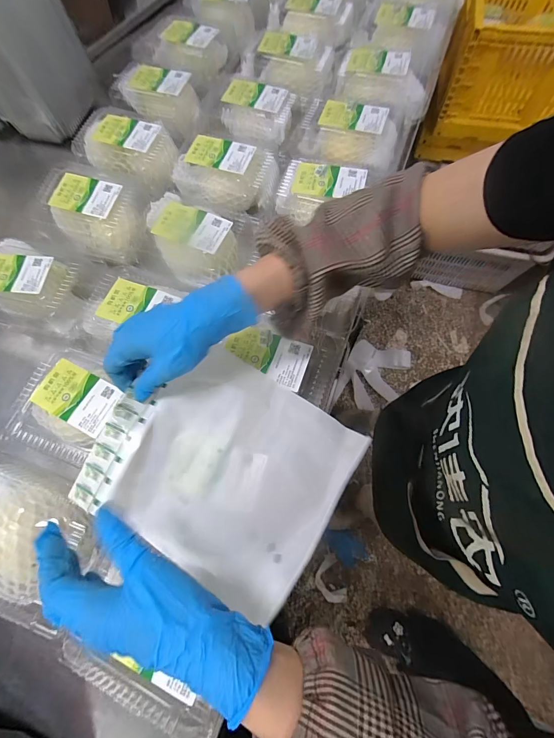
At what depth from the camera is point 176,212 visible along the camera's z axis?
46.2 centimetres

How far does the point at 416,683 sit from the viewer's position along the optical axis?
0.255 meters

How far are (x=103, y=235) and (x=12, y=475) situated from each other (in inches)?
13.53

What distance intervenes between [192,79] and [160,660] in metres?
0.805

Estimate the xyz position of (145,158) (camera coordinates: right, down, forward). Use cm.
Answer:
(-21.1, -33.5, 51.9)

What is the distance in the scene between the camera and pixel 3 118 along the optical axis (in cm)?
61.8

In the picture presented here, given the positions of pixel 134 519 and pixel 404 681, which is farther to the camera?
pixel 134 519

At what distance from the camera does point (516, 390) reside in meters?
0.205

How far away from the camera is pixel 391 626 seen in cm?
108.5

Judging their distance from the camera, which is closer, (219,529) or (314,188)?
(219,529)

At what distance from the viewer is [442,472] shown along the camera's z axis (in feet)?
1.015

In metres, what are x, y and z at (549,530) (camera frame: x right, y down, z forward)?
(0.147, 0.088, 0.186)

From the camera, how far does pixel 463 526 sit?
0.275 meters

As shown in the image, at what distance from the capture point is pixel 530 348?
20.5 centimetres

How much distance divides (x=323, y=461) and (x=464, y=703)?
0.639 feet

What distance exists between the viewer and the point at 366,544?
46.36 inches

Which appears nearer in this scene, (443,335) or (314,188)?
(314,188)

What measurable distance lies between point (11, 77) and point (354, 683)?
924 mm

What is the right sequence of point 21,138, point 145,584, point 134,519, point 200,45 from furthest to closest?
1. point 21,138
2. point 200,45
3. point 134,519
4. point 145,584

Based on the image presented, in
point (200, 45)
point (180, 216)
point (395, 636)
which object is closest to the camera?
point (180, 216)

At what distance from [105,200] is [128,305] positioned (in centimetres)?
18.6

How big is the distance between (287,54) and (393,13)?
214mm

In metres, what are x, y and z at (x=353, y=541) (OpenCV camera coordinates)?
(0.263, 0.605, 1.176)
